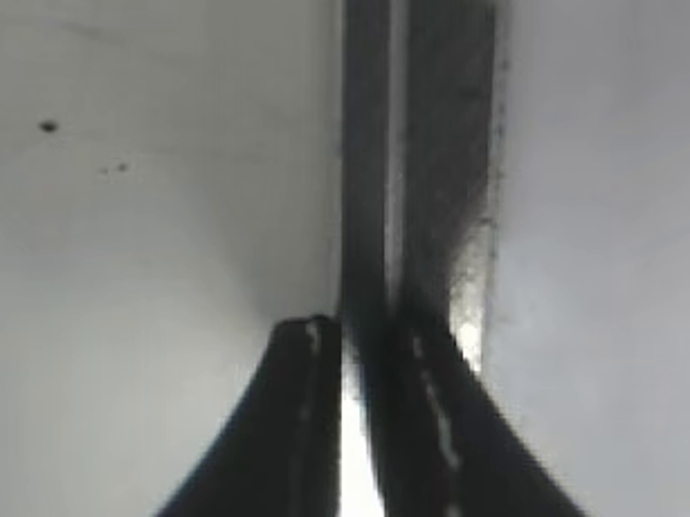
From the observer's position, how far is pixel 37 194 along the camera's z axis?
11.3cm

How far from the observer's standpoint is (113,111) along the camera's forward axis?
0.358 feet

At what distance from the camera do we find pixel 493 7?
0.107m

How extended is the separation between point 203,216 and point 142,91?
15 mm

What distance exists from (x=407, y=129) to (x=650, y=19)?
2.7 centimetres

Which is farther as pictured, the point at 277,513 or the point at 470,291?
the point at 470,291

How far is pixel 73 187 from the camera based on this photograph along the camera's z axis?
113 millimetres

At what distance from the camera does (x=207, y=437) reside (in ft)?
0.419

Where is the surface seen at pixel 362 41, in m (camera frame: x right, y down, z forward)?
(0.002, -0.021, 0.107)

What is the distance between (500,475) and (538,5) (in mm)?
46

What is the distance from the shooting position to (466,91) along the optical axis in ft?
0.362

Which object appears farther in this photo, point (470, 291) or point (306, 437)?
point (470, 291)

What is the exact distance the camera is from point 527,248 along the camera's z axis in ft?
0.386

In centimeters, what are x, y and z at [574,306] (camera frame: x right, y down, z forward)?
(2.5, 0.5, 12.1)

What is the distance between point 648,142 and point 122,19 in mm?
55

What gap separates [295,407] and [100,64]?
3.8 cm

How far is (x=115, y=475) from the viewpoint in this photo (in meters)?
0.130

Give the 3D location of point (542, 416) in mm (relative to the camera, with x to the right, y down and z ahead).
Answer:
(22, 17, 127)

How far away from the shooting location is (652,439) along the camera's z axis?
0.130m

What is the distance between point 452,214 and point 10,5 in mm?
49

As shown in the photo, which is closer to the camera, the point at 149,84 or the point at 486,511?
the point at 486,511
